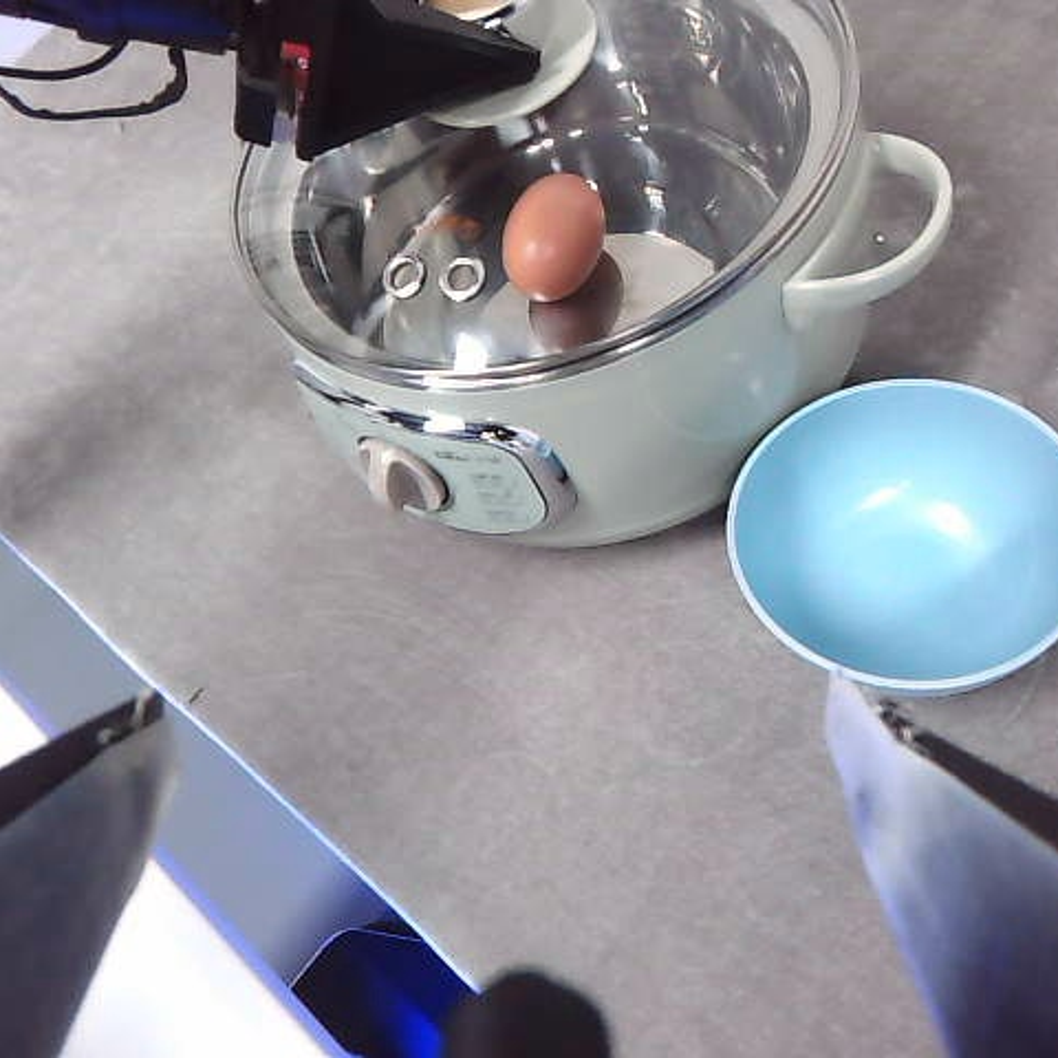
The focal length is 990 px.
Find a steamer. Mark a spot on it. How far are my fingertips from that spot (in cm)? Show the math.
Where the fingertips would meet: at (508, 717), depth ~ 13.4 cm
Steamer: at (668, 419), depth ~ 34.4 cm
Forward = object depth - fingertip depth = 34.4 - 13.4 = 21.0 cm
Right of the fingertips ~ 5.5 cm
Down from the fingertips ~ -6.3 cm
Straight-line distance = sqrt(forward**2 + right**2 + down**2) = sqrt(21.0**2 + 5.5**2 + (-6.3)**2) = 22.6 cm
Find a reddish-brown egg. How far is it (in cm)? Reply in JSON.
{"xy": [552, 236], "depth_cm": 41.4}
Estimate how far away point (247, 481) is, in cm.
50.6
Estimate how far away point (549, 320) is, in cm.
46.2
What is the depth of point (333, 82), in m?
0.360
